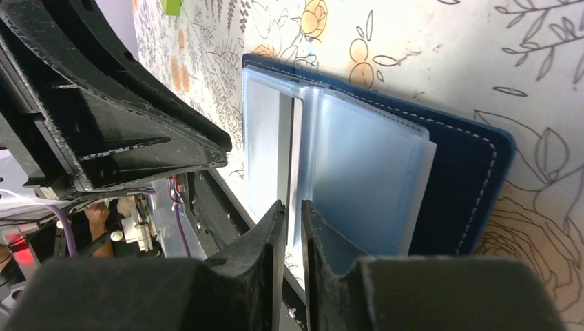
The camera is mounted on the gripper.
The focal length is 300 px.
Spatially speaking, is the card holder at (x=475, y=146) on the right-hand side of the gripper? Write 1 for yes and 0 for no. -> 1
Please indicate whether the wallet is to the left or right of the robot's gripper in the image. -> right
